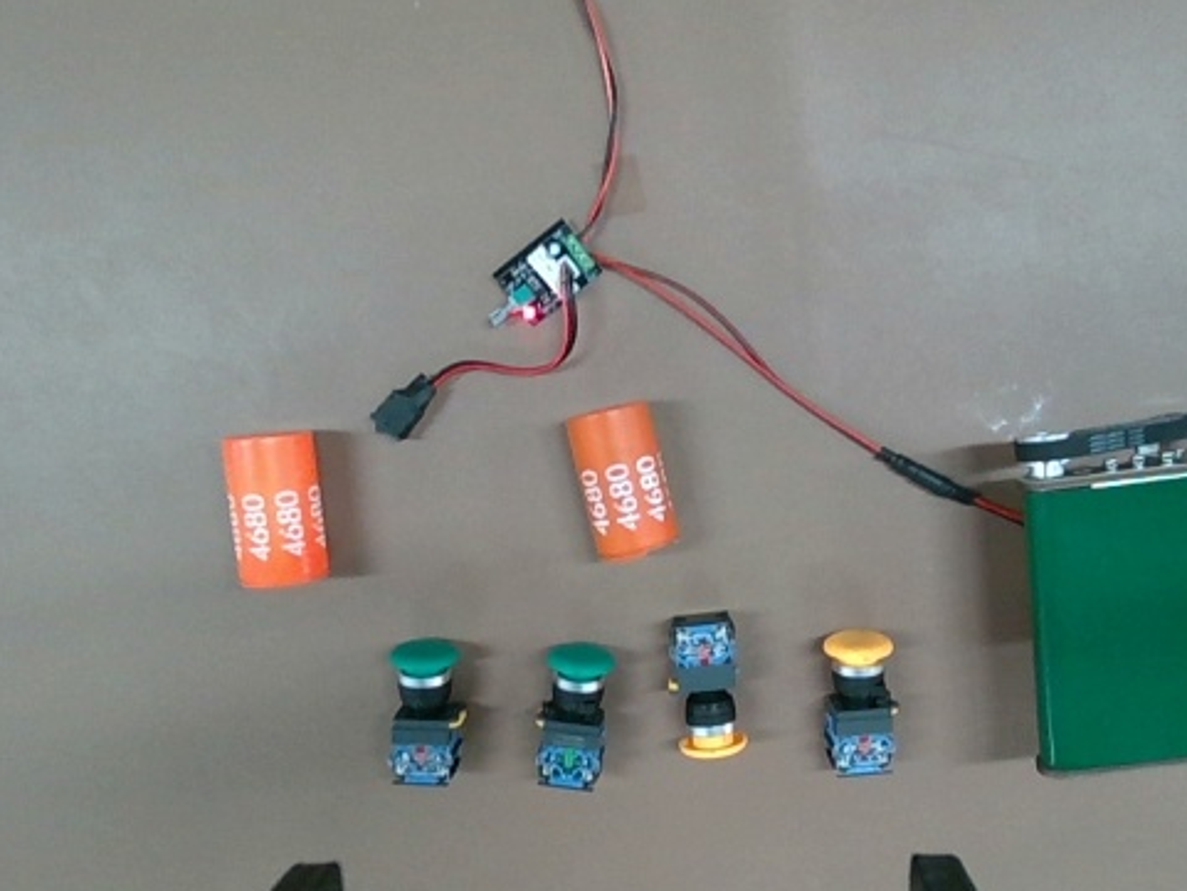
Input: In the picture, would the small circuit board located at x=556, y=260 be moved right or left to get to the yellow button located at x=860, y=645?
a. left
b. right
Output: b
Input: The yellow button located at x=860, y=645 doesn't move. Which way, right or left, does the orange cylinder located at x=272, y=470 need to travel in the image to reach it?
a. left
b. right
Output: b
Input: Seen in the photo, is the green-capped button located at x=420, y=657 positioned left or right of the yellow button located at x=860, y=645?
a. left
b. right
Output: a
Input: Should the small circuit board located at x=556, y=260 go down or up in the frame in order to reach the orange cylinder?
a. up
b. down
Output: b
